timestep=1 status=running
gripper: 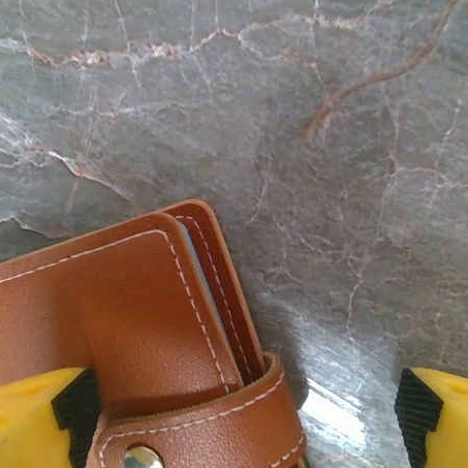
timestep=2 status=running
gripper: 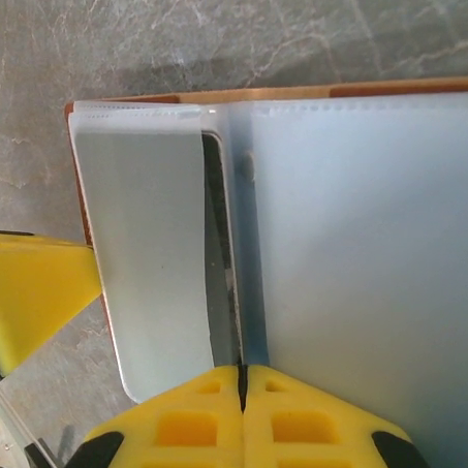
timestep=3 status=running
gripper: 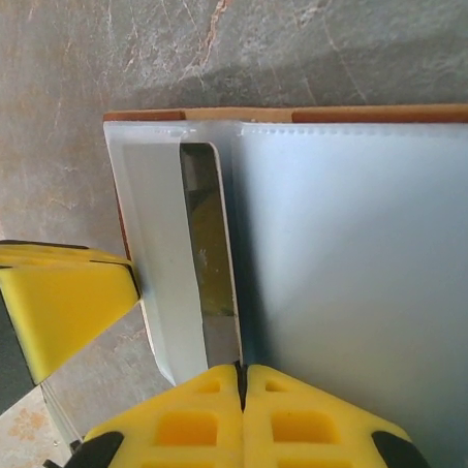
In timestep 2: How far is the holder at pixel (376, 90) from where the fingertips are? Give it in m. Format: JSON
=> {"estimate_m": 0.068}
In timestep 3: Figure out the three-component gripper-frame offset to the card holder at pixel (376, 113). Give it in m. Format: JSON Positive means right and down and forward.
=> {"right_m": 0.022, "down_m": -0.061, "forward_m": 0.003}
